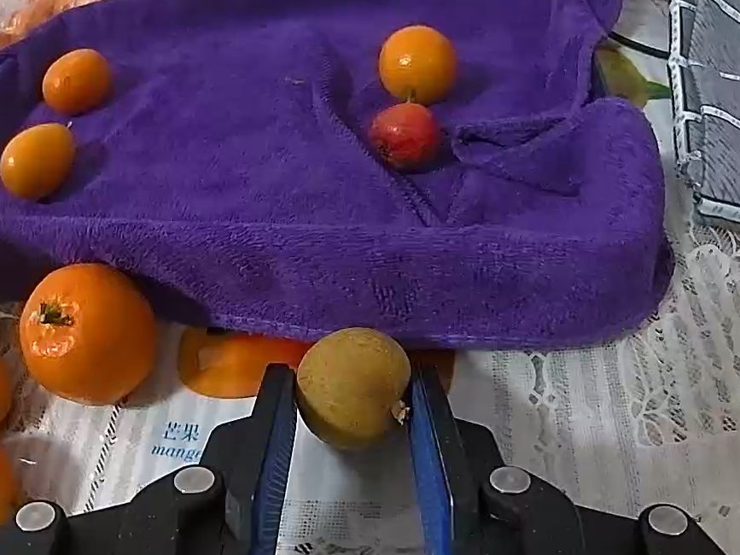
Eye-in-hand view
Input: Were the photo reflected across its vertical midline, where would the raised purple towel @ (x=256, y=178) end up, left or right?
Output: right
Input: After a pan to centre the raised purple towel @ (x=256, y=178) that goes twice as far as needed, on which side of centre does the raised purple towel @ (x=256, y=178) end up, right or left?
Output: right
